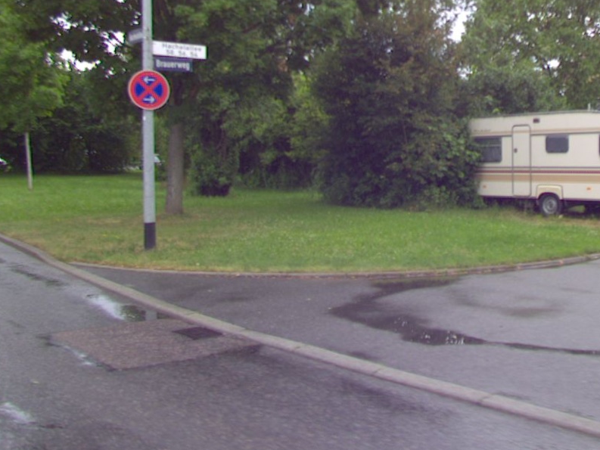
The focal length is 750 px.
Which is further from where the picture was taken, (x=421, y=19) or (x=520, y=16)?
(x=520, y=16)

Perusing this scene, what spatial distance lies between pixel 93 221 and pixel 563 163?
10419mm

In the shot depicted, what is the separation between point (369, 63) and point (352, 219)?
4737 millimetres

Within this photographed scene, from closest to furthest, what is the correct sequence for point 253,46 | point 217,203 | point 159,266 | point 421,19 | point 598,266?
point 598,266
point 159,266
point 253,46
point 421,19
point 217,203

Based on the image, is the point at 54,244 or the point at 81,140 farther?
the point at 81,140

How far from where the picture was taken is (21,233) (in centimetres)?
1597

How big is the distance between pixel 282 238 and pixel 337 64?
8.21 metres

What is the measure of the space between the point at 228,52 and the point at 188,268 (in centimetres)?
450

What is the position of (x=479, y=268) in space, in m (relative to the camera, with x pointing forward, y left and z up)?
(10.06, -2.43, -0.58)

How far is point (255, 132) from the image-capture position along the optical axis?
107ft

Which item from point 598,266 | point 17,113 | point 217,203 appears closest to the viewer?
point 598,266

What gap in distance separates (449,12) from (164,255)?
1013cm

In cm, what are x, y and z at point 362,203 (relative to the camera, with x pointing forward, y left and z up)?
(1918, -160, 54)

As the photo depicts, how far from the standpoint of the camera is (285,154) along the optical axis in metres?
36.0

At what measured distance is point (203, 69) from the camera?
14.1 meters

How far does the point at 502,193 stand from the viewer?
1793 cm

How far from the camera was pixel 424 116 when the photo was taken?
1738 centimetres

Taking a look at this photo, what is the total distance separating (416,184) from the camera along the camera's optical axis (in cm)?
1801

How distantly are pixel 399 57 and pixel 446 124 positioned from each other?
217cm

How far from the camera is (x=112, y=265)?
11530 millimetres

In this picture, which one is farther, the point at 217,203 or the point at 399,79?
the point at 217,203

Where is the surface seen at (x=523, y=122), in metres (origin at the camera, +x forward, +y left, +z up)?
(17.26, -5.30, 2.33)

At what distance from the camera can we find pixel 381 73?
19.3 meters
